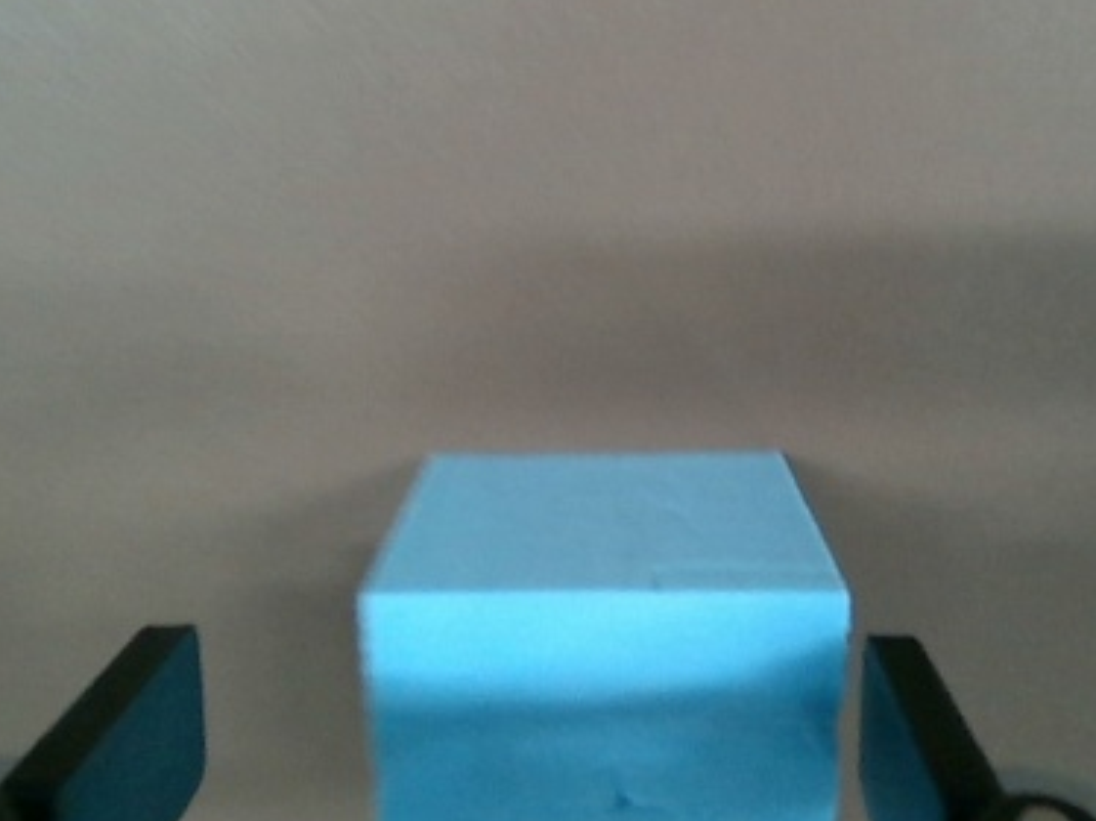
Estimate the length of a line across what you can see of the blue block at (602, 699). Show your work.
Actual size ≈ 6.0 cm
Edge pixels: (367, 699), (839, 699)
Size in the image = 839 - 367 = 472 px
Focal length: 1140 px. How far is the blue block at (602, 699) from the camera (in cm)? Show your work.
Depth = focal length · actual size / size in the image = 1140 · 6.0 / 472 = 14.5 cm
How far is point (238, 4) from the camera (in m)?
0.19
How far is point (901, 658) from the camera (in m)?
0.14
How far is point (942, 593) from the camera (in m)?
0.21
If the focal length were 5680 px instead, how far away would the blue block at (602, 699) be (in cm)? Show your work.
Depth = focal length · actual size / size in the image = 5680 · 6.0 / 472 = 72.2 cm
